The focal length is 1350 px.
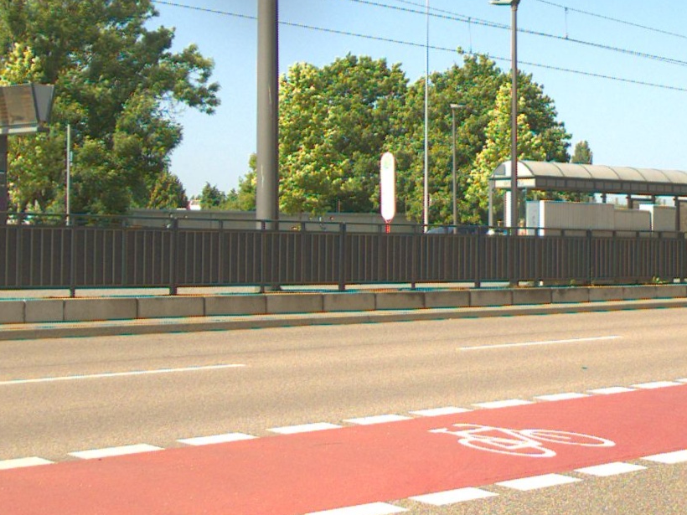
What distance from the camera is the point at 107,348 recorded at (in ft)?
51.5

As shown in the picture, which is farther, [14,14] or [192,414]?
[14,14]

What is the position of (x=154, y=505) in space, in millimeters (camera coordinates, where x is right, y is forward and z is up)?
(-993, 7407, -1253)

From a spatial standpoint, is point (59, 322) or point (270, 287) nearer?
point (59, 322)

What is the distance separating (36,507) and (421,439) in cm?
313

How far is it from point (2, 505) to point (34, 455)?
1.52 metres

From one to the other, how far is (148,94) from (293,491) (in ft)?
198

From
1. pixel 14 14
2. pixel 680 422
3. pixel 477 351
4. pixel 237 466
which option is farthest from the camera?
pixel 14 14

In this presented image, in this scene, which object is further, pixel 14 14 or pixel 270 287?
pixel 14 14

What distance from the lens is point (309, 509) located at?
23.6ft

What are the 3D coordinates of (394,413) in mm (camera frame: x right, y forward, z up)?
(405, 10734, -1170)

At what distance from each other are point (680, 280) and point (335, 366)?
1274cm

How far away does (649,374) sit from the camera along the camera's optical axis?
44.6ft

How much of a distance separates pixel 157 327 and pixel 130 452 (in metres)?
8.29

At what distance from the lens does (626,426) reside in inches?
396

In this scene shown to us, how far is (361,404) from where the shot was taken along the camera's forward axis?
11.2 m

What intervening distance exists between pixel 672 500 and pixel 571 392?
4526 millimetres

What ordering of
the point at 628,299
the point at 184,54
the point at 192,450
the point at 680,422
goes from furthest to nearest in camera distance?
the point at 184,54 > the point at 628,299 > the point at 680,422 > the point at 192,450

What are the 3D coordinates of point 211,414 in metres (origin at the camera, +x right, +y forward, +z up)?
(-0.99, 10.52, -1.14)

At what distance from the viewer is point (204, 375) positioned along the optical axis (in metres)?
13.1

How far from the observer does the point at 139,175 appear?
67.2 metres

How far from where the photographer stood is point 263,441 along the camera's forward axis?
9.37 metres

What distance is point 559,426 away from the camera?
1014cm
